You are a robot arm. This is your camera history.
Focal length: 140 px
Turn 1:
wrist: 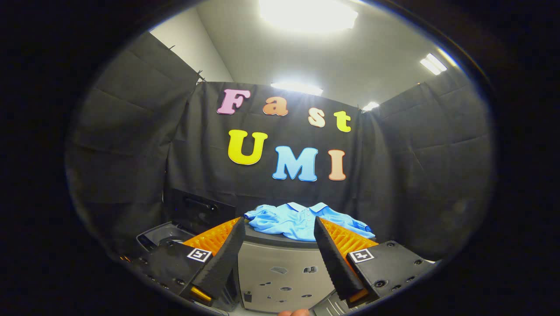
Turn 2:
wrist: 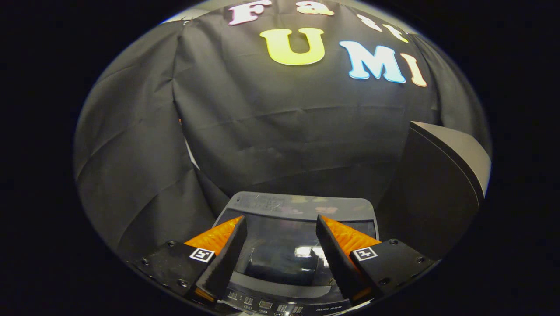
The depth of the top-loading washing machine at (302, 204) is 317 mm.
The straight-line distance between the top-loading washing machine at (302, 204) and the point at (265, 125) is 483 mm.
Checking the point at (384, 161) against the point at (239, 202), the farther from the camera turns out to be the point at (384, 161).
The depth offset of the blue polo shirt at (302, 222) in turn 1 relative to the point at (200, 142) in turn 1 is -609 mm.
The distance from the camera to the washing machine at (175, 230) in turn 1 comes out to 465 mm.
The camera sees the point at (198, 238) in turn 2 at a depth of 83 mm.
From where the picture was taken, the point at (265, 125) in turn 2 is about 658 mm away.
